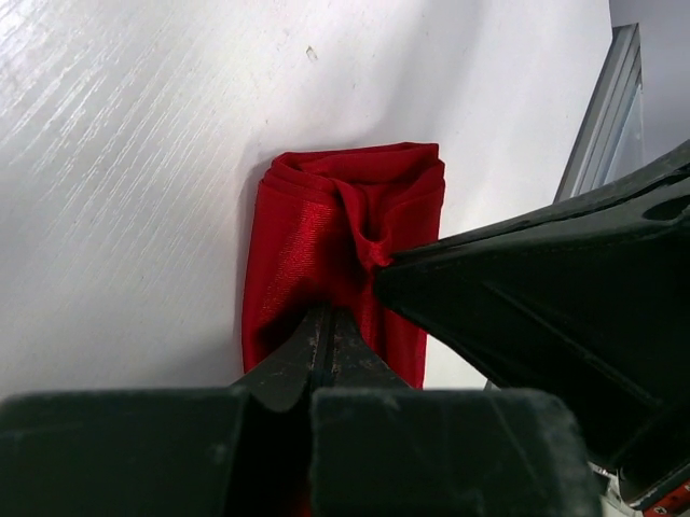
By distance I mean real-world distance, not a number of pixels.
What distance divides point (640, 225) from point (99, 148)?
0.392ft

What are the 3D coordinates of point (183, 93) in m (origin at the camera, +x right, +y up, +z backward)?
(-0.042, 0.044, -0.107)

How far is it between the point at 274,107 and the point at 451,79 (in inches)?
4.16

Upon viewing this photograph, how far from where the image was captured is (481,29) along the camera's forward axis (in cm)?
20.9

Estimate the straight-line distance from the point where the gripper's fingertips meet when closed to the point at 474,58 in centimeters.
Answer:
15.0

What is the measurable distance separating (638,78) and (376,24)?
1.477 feet

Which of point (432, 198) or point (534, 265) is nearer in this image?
point (534, 265)

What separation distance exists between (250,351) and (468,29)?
17.8 centimetres

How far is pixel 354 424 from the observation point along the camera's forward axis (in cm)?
3.2

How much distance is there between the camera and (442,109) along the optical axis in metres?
0.195

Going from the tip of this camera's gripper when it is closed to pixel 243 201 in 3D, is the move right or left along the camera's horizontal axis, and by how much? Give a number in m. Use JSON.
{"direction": "left", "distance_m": 0.025}

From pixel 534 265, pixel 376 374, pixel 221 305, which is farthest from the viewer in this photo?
pixel 221 305

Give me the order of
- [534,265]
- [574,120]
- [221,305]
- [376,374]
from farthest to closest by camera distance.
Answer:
[574,120] → [221,305] → [534,265] → [376,374]

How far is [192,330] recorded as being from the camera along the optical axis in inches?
4.72

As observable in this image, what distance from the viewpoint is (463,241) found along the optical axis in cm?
12.2

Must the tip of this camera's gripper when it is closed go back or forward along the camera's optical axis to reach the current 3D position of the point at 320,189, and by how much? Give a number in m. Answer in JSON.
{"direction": "back", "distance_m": 0.024}

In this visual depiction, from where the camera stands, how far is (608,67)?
395 mm

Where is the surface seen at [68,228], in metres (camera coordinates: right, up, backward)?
(-0.062, 0.008, -0.093)

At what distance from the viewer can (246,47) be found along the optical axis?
0.117 meters

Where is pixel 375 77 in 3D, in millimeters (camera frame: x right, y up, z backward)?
(10, 71, -158)

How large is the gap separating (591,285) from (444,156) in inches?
4.74

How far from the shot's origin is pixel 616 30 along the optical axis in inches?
16.44

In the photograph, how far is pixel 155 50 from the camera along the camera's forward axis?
0.329 feet

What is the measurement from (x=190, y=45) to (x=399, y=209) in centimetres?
7.5

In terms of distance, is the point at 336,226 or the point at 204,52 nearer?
the point at 204,52

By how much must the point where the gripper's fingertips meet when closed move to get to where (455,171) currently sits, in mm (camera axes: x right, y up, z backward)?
(60, 63, -63)

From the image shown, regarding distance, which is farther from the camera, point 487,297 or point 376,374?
point 487,297
